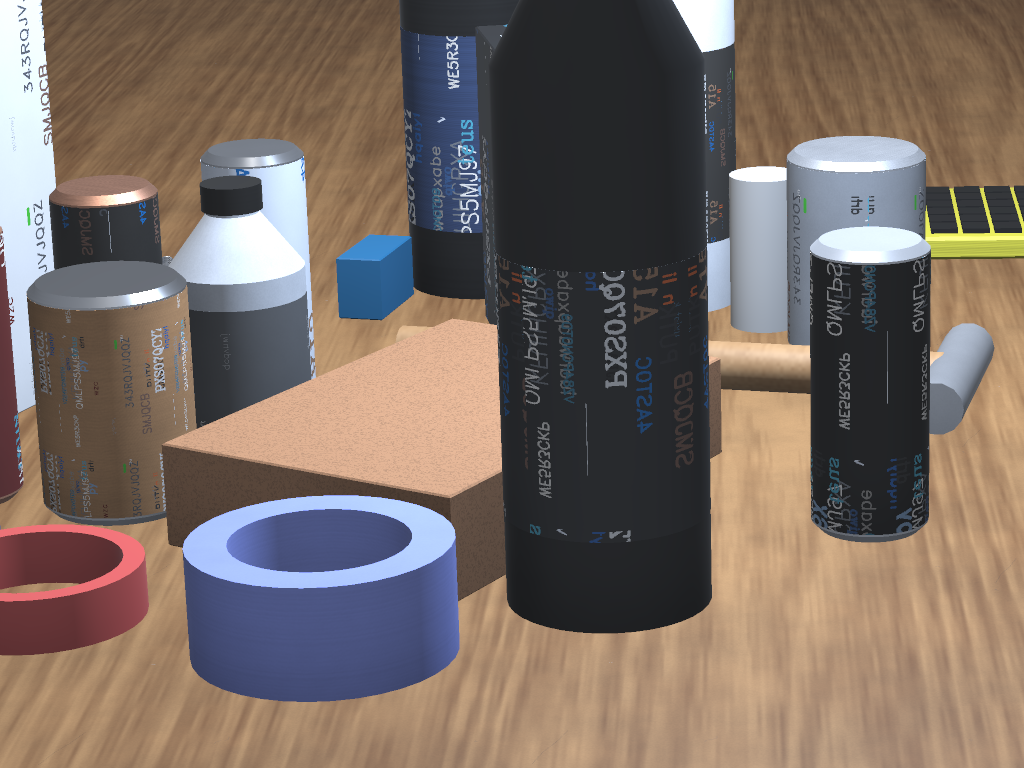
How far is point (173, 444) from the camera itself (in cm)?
136.1

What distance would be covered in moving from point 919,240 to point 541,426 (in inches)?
8.08

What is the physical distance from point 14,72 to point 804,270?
427 millimetres

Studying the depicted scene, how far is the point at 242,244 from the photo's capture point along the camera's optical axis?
145.2cm

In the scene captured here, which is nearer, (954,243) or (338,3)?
(954,243)

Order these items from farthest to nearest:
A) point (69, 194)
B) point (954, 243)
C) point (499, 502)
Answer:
point (954, 243)
point (69, 194)
point (499, 502)

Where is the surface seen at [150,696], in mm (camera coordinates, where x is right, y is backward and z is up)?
(-144, -1207, -125)

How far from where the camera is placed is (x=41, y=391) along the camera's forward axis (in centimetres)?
140.0

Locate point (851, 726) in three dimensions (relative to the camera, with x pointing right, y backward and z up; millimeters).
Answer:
(130, -1156, -131)

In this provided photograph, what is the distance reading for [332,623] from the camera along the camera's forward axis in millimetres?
1187

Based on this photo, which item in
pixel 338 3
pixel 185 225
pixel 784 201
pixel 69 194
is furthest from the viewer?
pixel 338 3

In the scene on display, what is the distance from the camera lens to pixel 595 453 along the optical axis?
4.047ft

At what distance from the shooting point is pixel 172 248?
75.16 inches

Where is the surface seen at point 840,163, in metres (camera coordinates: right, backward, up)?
(0.172, -1.587, 0.116)

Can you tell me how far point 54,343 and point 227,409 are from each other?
11.1cm

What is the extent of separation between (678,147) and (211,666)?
0.918 ft

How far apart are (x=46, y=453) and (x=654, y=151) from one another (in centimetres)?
36.4

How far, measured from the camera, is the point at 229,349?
4.770 feet

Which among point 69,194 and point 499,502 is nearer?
point 499,502

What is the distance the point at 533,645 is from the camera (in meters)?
1.246

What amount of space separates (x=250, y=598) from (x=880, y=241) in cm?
33.3

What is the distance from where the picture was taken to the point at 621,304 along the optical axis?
121.6cm

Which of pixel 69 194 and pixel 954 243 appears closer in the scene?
pixel 69 194
